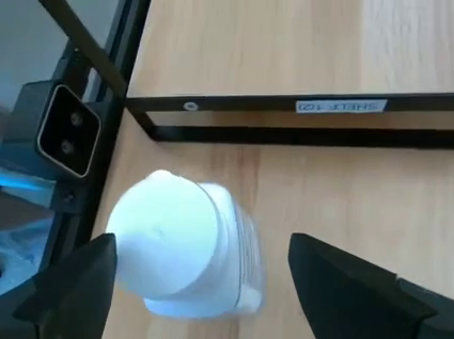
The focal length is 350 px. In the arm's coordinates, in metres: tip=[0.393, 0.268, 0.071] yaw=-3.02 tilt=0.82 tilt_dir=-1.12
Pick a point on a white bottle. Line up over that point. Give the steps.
White bottle: at (181, 225)
Where the gripper would land: (212, 246)
Gap right in the picture ≈ -0.006 m
Gap up in the picture ≈ 0.005 m
Picture right, in the arm's axes = (cos(yaw), sin(yaw)) = (cos(-3.02), sin(-3.02)) = (-0.993, -0.121)
Picture up, in the arm's axes = (-sin(yaw), cos(yaw)) = (0.121, -0.993)
Move = gap right × picture right + gap up × picture up = -0.006 × (-0.993, -0.121) + 0.005 × (0.121, -0.993) = (0.007, -0.004) m
New position = tip + move = (0.393, 0.268) + (0.007, -0.004) = (0.400, 0.264) m
Distance to move = √(0.007² + (-0.004)²) = 0.008 m
Already lined up (within 0.02 m)? 0.008 < 0.02, so yes
